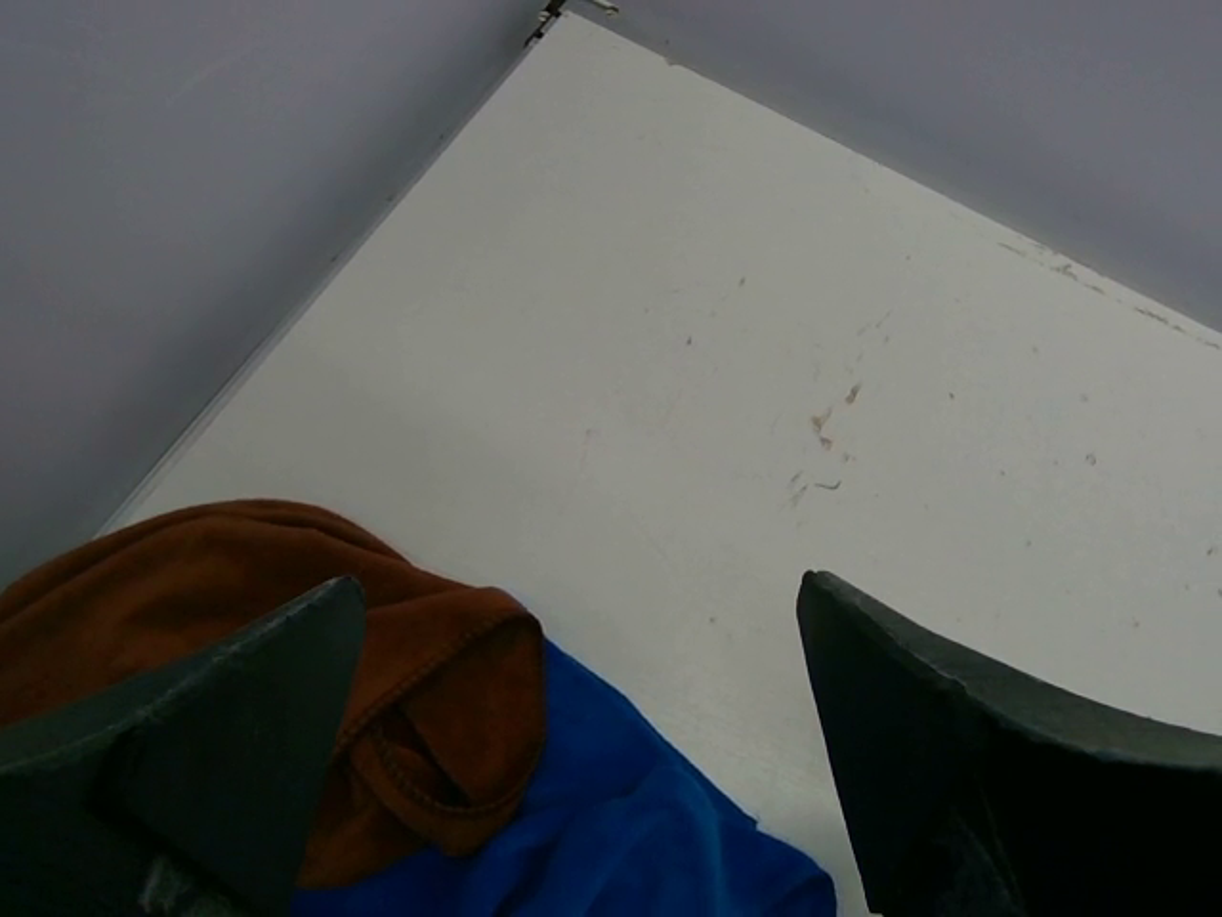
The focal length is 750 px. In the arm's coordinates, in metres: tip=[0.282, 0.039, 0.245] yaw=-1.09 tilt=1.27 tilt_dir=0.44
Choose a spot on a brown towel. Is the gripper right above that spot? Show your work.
Brown towel: pixel (440, 744)
Where the gripper would land: (531, 707)
Gap right in the picture ≈ -0.039 m
Gap up in the picture ≈ -0.018 m
Picture right, in the arm's axes = (cos(yaw), sin(yaw)) = (cos(-1.09), sin(-1.09)) = (0.462, -0.887)
Picture up, in the arm's axes = (-sin(yaw), cos(yaw)) = (0.887, 0.462)
Move = gap right * picture right + gap up * picture up = -0.039 * (0.462, -0.887) + (-0.018) * (0.887, 0.462) = (-0.034, 0.026) m
Goal = tip + move = (0.282, 0.039) + (-0.034, 0.026) = (0.248, 0.065) m
Distance to move = sqrt((-0.034)^2 + 0.026^2) = 0.043 m
Lined up (within 0.02 m)? 0.043 >= 0.02, so no
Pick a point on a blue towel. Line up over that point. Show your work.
Blue towel: pixel (621, 830)
Where the gripper would land: (531, 707)
Gap right in the picture ≈ 0.034 m
Gap up in the picture ≈ -0.049 m
Picture right, in the arm's axes = (cos(yaw), sin(yaw)) = (cos(-1.09), sin(-1.09)) = (0.462, -0.887)
Picture up, in the arm's axes = (-sin(yaw), cos(yaw)) = (0.887, 0.462)
Move = gap right * picture right + gap up * picture up = 0.034 * (0.462, -0.887) + (-0.049) * (0.887, 0.462) = (-0.028, -0.053) m
Goal = tip + move = (0.282, 0.039) + (-0.028, -0.053) = (0.254, -0.014) m
Distance to move = sqrt((-0.028)^2 + (-0.053)^2) = 0.060 m
Lined up before moving (within 0.02 m)? 0.060 >= 0.02, so no
